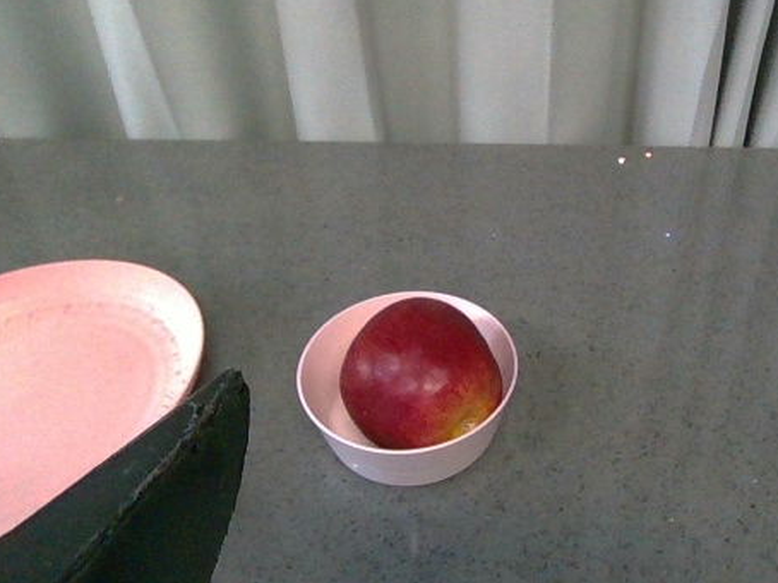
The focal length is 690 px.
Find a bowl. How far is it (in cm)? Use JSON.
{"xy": [415, 467], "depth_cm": 35.2}
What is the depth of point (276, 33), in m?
0.692
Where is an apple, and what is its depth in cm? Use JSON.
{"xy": [418, 381], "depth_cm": 34.5}
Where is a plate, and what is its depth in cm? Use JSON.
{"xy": [57, 360], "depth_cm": 44.5}
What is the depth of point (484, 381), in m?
0.357
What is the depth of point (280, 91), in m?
0.735
